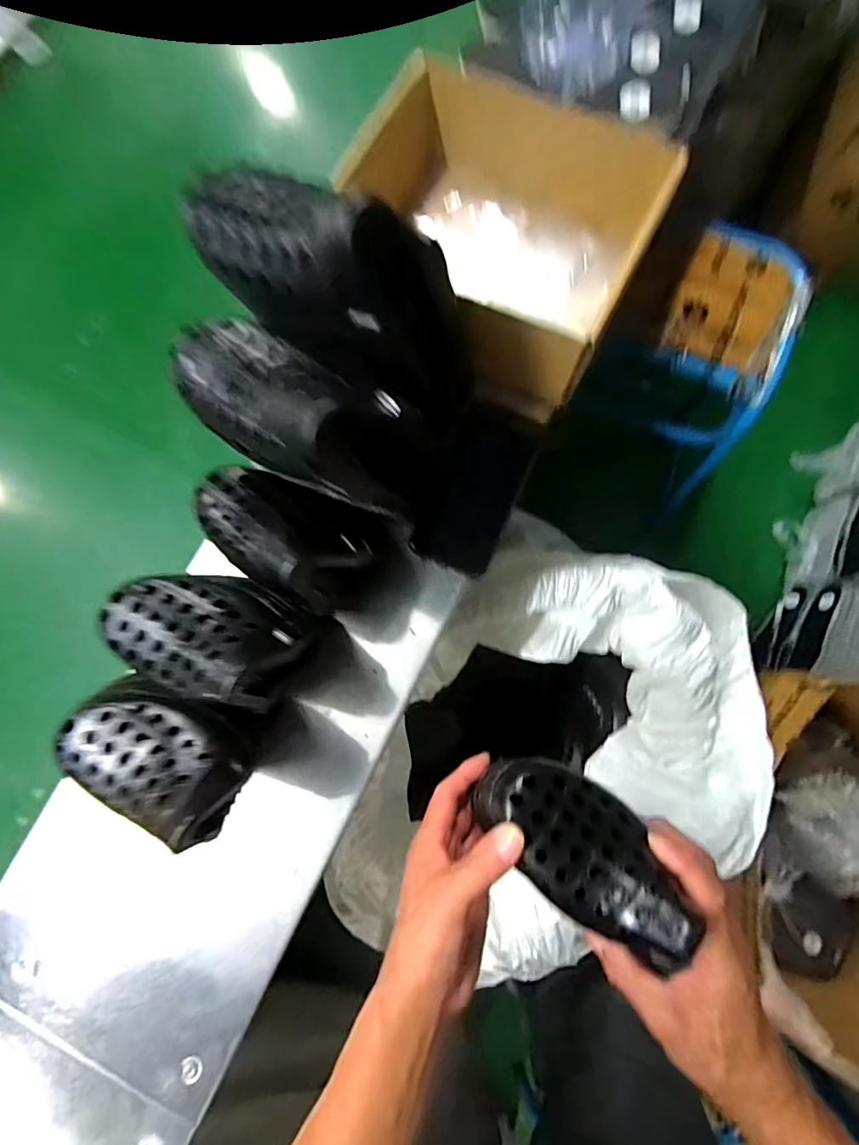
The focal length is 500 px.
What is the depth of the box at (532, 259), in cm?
47.4
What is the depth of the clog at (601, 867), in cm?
31.4
